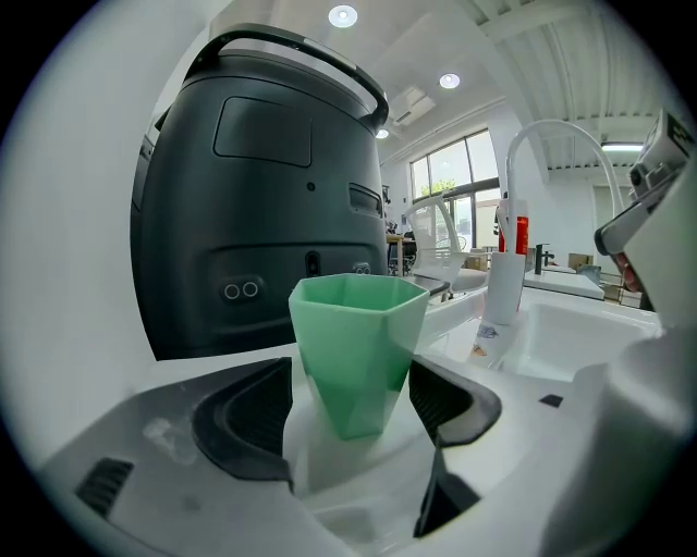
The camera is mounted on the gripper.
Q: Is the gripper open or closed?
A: The gripper is partly open, with its jaws apart around an object.
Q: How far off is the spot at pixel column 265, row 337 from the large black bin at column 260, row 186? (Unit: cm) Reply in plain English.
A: Just about 22.3 cm.
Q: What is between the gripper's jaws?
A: A faceted cup
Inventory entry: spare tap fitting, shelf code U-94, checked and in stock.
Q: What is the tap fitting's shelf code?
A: U-94
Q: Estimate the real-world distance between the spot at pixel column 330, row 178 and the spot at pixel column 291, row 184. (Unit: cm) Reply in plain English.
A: The distance is about 7.9 cm.
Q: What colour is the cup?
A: The cup is light green.
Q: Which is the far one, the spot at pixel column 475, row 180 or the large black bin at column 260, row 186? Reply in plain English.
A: The spot at pixel column 475, row 180 sits farther back.
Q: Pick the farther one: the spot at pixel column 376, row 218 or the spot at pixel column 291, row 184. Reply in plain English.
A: That would be the spot at pixel column 376, row 218.
